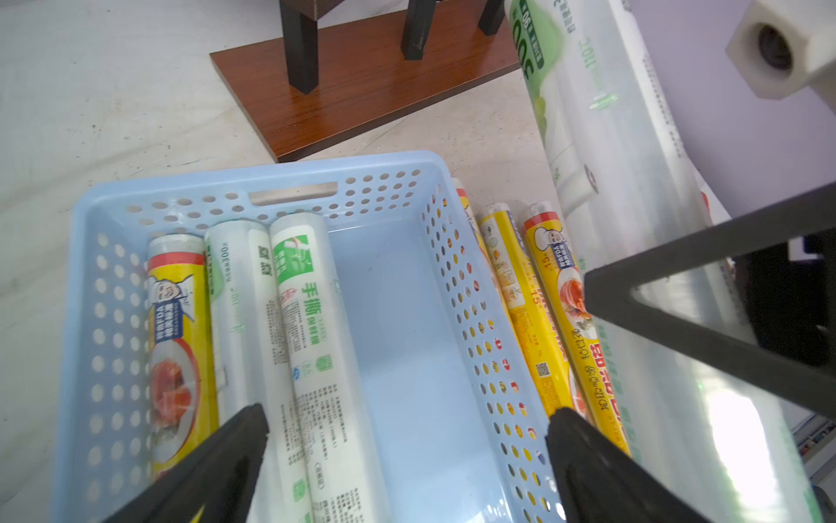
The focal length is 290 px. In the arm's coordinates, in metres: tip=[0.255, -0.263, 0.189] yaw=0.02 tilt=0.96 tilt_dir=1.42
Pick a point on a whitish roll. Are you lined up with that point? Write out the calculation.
Whitish roll: pixel (341, 451)
Where the gripper would land if it went straight down: (368, 420)
Error right in the image ~ -0.017 m
Error up in the image ~ -0.017 m
Image right, in the arm's axes = (cos(yaw), sin(yaw)) = (cos(0.02), sin(0.02)) = (1.000, 0.020)
Image up, in the arm's axes = (-sin(yaw), cos(yaw)) = (-0.020, 1.000)
Move = error right * image right + error up * image up = -0.017 * (1.000, 0.020) + (-0.017) * (-0.020, 1.000) = (-0.017, -0.017) m
Target = tip + move = (0.255, -0.263) + (-0.017, -0.017) = (0.238, -0.280) m
Distance to move = sqrt((-0.017)**2 + (-0.017)**2) = 0.024 m
Lined up (within 0.02 m)? 0.024 >= 0.02, so no
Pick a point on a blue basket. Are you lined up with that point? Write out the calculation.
Blue basket: pixel (460, 442)
Where the gripper would land if it went straight down: (368, 420)
Error right in the image ~ 0.085 m
Error up in the image ~ -0.016 m
Image right, in the arm's axes = (cos(yaw), sin(yaw)) = (cos(0.02), sin(0.02)) = (1.000, 0.020)
Image up, in the arm's axes = (-sin(yaw), cos(yaw)) = (-0.020, 1.000)
Move = error right * image right + error up * image up = 0.085 * (1.000, 0.020) + (-0.016) * (-0.020, 1.000) = (0.085, -0.014) m
Target = tip + move = (0.255, -0.263) + (0.085, -0.014) = (0.340, -0.277) m
Distance to move = sqrt(0.085**2 + (-0.014)**2) = 0.086 m
Lined up (within 0.02 m)? 0.086 >= 0.02, so no
